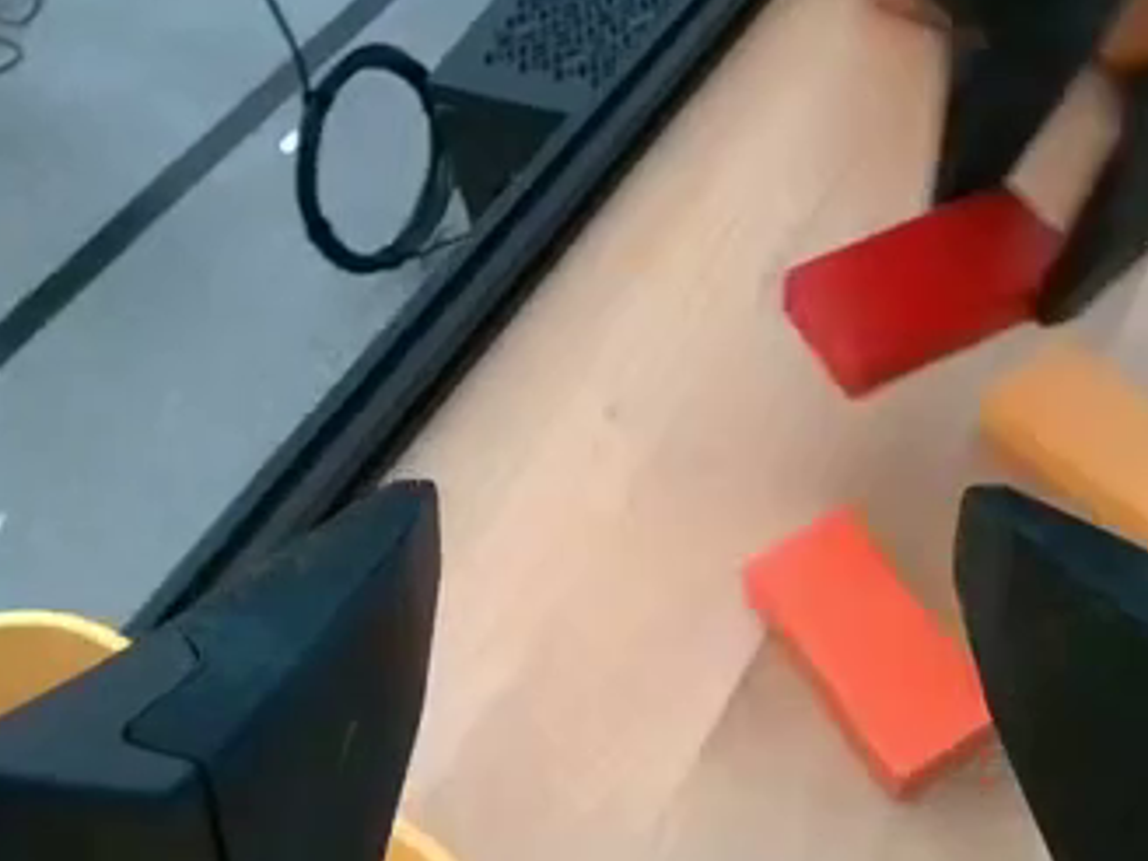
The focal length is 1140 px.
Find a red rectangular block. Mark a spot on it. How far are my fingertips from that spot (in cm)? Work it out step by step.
Where the fingertips would meet: at (702, 552), depth ≈ 11.0 cm
Red rectangular block: at (925, 288), depth ≈ 25.6 cm
Forward = object depth − fingertip depth = 25.6 − 11.0 = 14.6 cm
Right of the fingertips ≈ 6.4 cm
Down from the fingertips ≈ -3.4 cm
Straight-line distance = √(forward² + right² + down²) = √(14.6² + 6.4² + (-3.4)²) = 16.3 cm
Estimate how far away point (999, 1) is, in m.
0.157
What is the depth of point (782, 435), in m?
0.306
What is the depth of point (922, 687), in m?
0.244
